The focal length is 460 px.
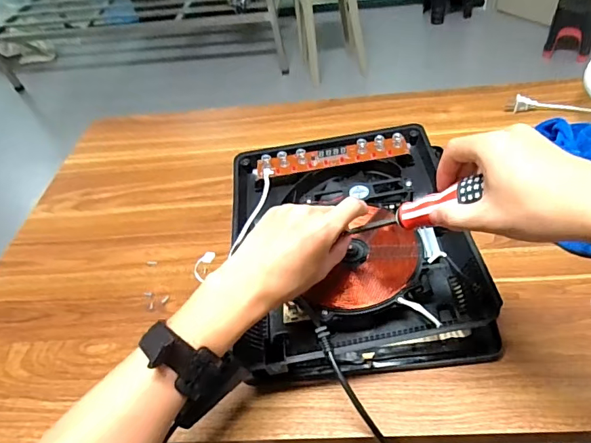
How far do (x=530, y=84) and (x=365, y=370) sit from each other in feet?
2.010

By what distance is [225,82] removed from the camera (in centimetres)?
259.8

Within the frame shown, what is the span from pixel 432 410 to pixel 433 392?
0.061 feet

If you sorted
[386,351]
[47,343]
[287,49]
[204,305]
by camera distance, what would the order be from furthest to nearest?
[287,49] → [47,343] → [386,351] → [204,305]

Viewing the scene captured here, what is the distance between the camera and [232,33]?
2.534 meters

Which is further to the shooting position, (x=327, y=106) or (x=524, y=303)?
(x=327, y=106)

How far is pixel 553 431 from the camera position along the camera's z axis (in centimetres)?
38.2

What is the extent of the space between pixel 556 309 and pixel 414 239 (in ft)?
0.573

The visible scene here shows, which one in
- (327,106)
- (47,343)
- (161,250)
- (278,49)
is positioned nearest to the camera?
(47,343)

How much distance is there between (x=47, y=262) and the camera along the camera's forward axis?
0.671 metres

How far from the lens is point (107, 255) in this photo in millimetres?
654

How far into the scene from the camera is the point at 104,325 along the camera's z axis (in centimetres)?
57.3

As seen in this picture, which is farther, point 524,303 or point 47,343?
point 47,343

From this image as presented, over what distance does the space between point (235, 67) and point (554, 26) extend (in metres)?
1.709

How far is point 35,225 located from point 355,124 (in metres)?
0.518

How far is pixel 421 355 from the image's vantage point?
0.456m

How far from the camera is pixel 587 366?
41.6cm

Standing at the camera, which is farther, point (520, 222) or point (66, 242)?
point (66, 242)

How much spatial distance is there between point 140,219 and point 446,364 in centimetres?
47.3

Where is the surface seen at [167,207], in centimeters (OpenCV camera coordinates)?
(-18.5, -1.9, 70.6)

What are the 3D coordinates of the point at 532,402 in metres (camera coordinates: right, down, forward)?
(0.227, 0.174, 0.402)

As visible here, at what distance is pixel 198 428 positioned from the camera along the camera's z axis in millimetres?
454

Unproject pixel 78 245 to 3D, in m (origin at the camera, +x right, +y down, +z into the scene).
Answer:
(-0.296, 0.035, 0.677)
